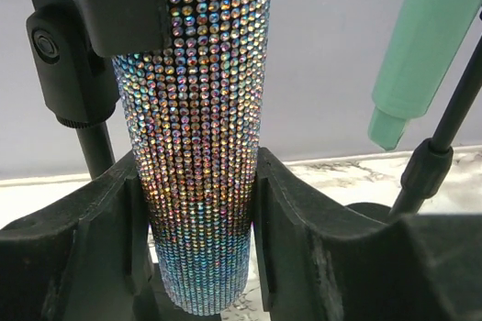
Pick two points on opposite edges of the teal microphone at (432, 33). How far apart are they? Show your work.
Physical size ≈ 3.2 cm
Edges: (397, 22), (461, 43)
Size in the image = √((461 - 397)² + (43 - 22)²) = 67 px
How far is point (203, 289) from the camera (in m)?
0.129
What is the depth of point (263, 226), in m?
0.115
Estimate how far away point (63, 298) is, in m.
0.063
